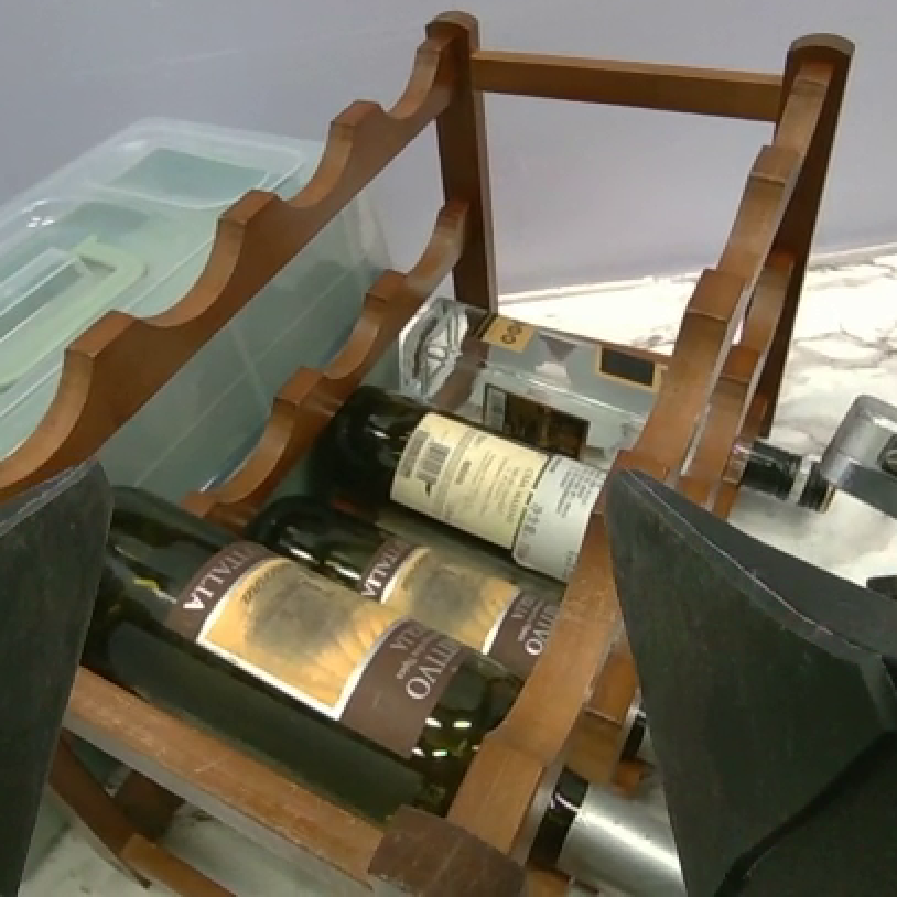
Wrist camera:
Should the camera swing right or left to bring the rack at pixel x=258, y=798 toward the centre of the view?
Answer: left
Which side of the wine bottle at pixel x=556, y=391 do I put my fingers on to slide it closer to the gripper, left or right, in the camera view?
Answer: right
